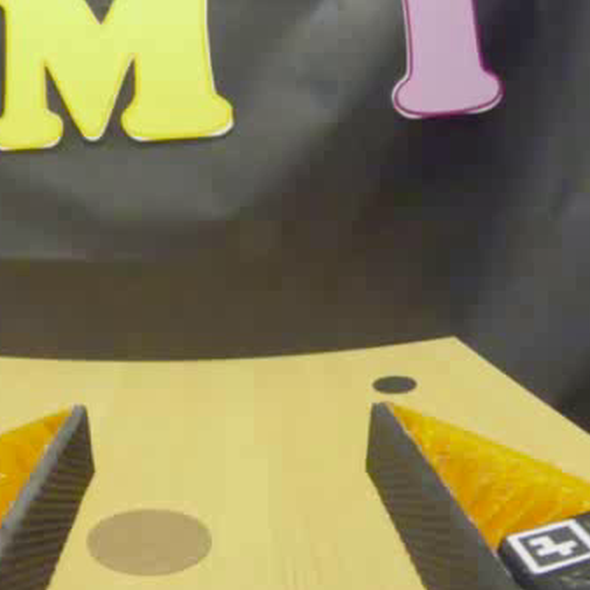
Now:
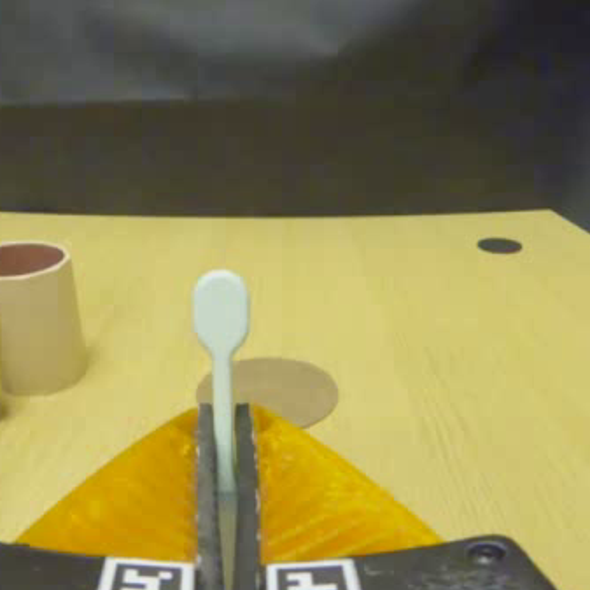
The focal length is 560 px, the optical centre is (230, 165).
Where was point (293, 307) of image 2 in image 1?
[186, 468]
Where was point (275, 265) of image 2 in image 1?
[174, 421]
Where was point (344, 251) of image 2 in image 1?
[240, 402]
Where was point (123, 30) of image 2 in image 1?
[26, 188]
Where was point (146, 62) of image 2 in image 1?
[48, 219]
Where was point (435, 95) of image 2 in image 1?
[327, 244]
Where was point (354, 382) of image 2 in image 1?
[226, 530]
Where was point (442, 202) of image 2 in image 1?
[344, 337]
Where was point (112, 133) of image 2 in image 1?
[22, 286]
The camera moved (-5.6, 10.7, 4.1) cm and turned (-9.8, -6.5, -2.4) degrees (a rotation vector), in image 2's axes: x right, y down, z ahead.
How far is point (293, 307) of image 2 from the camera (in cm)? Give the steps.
Match in image 1: (186, 468)
Lens distortion: too large to triangulate
Estimated depth ≈ 49.4 cm
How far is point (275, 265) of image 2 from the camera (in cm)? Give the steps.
Match in image 1: (174, 421)
Lens distortion: too large to triangulate
Estimated depth ≈ 59.6 cm
